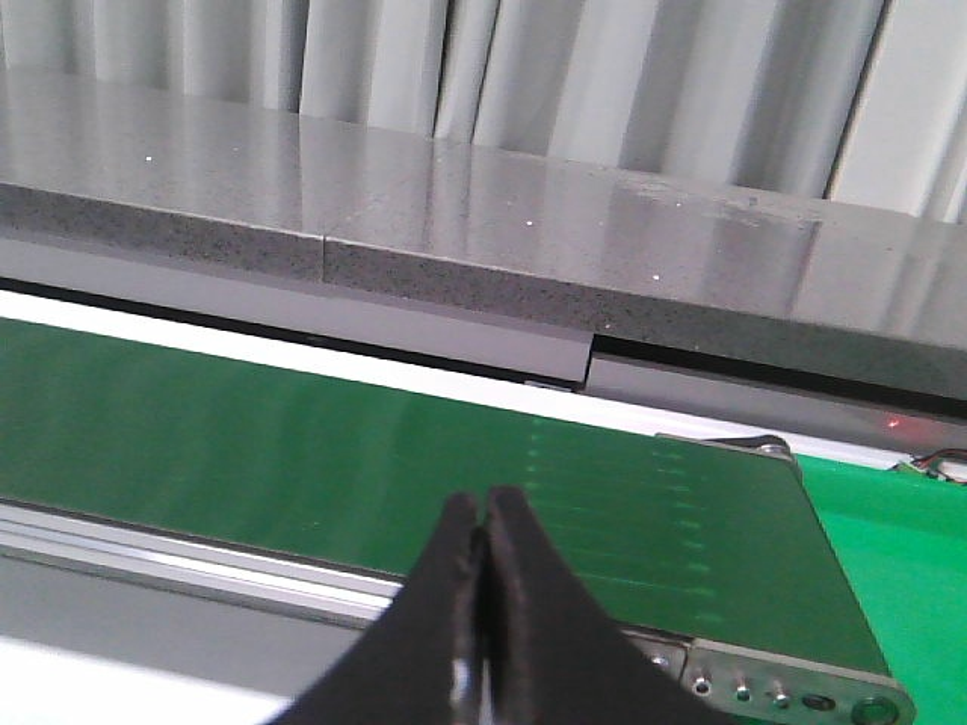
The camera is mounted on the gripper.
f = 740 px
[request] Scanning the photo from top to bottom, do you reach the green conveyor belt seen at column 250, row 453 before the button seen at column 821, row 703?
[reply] yes
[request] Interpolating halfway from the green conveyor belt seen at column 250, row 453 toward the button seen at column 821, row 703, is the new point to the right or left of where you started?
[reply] right
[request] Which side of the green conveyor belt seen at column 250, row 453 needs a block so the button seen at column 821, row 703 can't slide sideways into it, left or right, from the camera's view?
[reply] right
